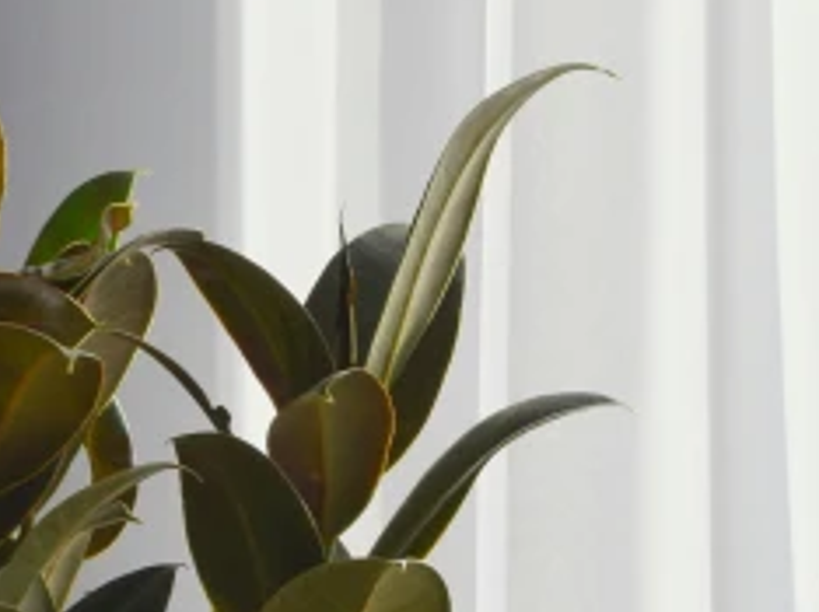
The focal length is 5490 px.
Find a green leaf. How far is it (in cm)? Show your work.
Location: (449, 218)
Endpoints: (372, 368), (537, 68)
Size in the image = sqrt((537 - 372)**2 + (368 - 68)**2) = 342 px
Real size ~ 13.9 cm
Depth = focal length * real size / size in the image = 5490 * 13.9 / 342 = 223.1 cm
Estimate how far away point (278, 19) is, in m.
2.718
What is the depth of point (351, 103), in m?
2.678
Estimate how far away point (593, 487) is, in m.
2.526
